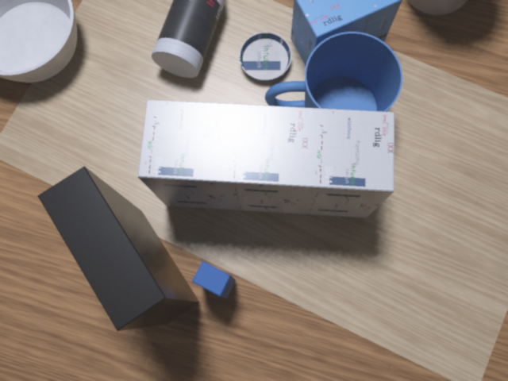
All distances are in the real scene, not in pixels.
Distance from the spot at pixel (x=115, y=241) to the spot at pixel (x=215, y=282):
11.3cm
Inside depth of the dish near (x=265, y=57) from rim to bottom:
0.8cm
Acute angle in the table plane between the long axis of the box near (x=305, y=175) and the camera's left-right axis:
4°
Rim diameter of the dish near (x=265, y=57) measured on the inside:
5.2cm
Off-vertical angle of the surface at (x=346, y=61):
4°
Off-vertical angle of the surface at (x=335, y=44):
4°
